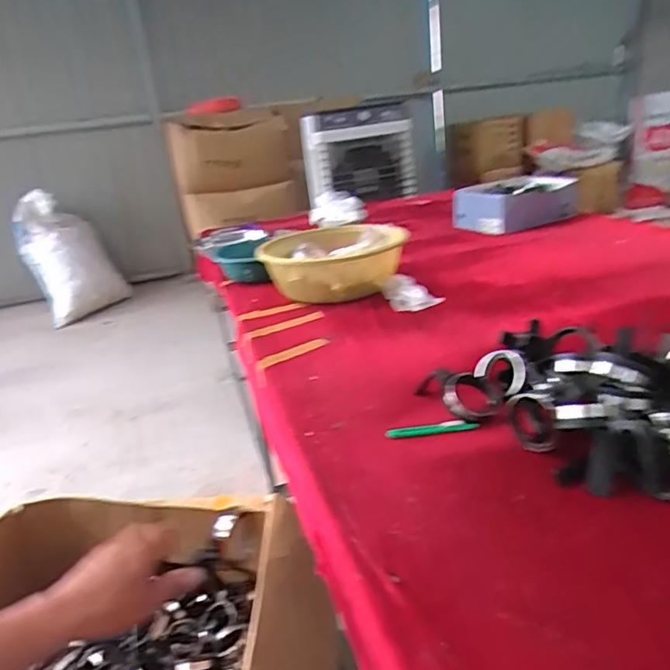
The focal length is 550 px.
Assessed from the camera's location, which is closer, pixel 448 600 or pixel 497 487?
pixel 448 600

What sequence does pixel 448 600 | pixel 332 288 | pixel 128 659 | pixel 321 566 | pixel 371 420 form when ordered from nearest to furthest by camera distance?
pixel 448 600
pixel 321 566
pixel 371 420
pixel 128 659
pixel 332 288

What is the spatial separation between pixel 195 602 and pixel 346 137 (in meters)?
2.097

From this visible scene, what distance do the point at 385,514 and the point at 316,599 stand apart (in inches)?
20.33

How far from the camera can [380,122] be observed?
2649 mm

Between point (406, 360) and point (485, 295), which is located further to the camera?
point (485, 295)

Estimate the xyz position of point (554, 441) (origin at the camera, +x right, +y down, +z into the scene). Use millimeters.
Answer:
(262, 127, 659)

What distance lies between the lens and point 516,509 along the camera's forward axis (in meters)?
0.589

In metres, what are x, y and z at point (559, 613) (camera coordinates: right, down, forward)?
(0.193, 0.239, 0.475)

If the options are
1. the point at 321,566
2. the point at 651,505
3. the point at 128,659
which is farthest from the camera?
the point at 128,659

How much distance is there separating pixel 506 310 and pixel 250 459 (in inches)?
39.21

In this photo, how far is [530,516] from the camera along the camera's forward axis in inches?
22.68

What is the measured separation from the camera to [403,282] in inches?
48.30

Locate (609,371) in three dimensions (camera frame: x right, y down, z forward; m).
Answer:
(0.315, 0.041, 0.633)

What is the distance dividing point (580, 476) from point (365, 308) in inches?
26.69

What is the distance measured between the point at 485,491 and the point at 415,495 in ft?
0.260

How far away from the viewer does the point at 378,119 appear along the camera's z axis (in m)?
2.645

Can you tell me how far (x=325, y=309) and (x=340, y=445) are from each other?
0.549 meters

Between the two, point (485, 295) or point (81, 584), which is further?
point (485, 295)

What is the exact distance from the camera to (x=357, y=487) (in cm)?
66.0

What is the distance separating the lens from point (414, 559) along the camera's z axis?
21.21 inches

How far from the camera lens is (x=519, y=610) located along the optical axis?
1.556 feet

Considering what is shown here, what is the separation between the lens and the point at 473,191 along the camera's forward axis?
1745mm
